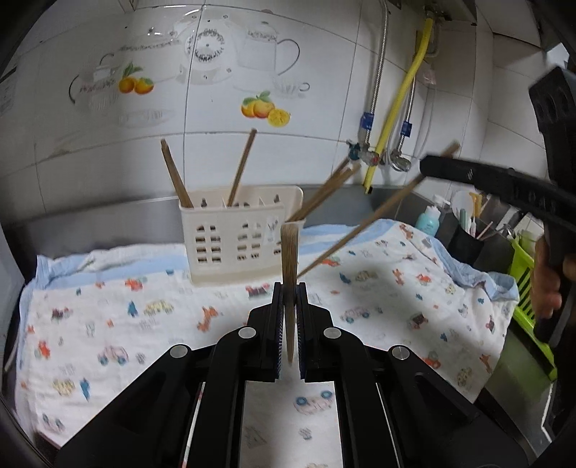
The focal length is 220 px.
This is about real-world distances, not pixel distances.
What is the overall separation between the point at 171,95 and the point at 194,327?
366 millimetres

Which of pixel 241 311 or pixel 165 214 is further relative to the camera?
pixel 165 214

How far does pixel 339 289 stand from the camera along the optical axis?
387 mm

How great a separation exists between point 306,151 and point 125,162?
0.368 meters

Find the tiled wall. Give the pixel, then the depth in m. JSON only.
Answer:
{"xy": [288, 151], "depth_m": 0.437}

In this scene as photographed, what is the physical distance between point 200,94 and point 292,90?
0.569 feet

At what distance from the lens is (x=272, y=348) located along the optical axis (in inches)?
2.88

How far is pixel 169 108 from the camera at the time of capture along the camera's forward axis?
288 mm

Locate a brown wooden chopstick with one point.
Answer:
(289, 259)

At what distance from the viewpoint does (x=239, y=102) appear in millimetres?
340

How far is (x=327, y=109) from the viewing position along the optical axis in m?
0.420

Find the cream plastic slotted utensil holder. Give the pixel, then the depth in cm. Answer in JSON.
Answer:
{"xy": [233, 242], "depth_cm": 31.9}

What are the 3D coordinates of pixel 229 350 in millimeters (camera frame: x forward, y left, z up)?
(68, 21, -41)

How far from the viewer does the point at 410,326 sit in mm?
323

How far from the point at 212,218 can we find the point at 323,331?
24.3cm

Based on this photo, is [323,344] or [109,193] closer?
[323,344]

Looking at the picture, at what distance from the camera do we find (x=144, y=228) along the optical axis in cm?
34.7

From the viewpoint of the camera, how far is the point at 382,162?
563 mm

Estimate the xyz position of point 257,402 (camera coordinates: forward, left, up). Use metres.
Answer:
(0.200, 0.039, -0.196)

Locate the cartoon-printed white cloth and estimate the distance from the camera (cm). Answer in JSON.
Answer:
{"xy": [143, 324], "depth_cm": 25.0}

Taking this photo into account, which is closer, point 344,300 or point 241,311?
point 241,311
